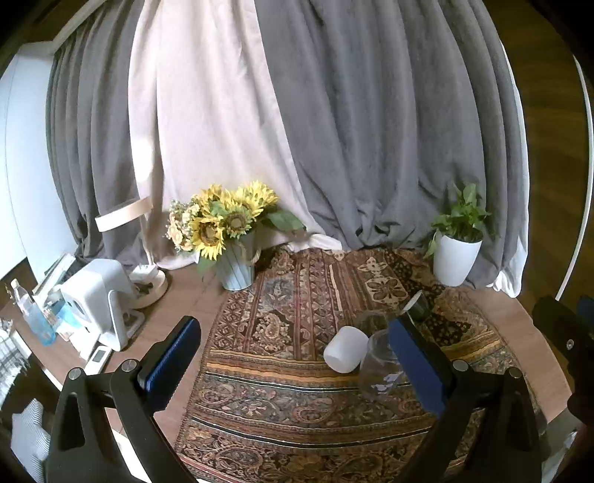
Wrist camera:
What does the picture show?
A robot gripper reaches over a table with a patterned cloth, a white cup, clear containers, sunflowers and a potted plant, in front of grey and pale curtains.
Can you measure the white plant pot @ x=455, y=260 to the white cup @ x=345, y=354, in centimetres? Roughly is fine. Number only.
39
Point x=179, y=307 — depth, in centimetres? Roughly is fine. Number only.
55
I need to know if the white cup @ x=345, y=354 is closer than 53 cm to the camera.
yes
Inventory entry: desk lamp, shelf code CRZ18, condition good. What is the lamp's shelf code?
Shelf code CRZ18.
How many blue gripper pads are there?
There are two blue gripper pads.
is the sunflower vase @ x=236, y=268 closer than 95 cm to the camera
yes
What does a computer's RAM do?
It temporarily holds the data and programs the computer is using.
